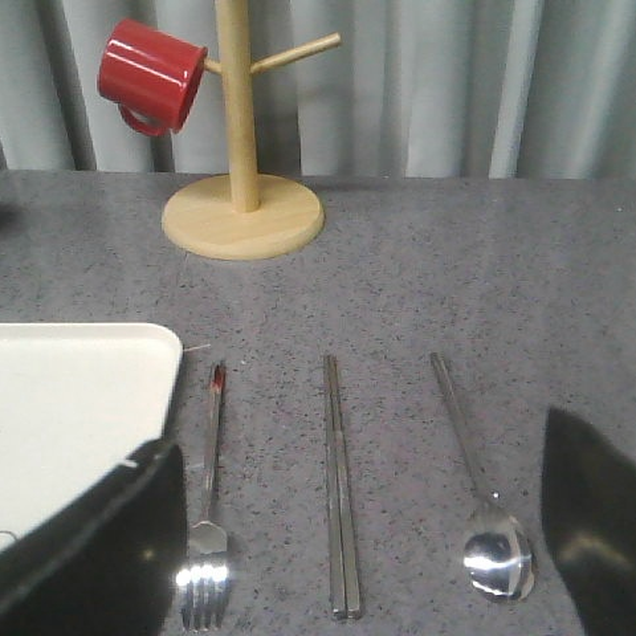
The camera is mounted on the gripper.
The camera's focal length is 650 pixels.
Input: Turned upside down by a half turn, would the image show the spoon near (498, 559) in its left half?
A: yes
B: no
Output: A
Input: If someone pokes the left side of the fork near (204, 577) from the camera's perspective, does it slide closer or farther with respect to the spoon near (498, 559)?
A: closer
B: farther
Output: A
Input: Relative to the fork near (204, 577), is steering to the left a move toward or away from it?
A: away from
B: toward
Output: B
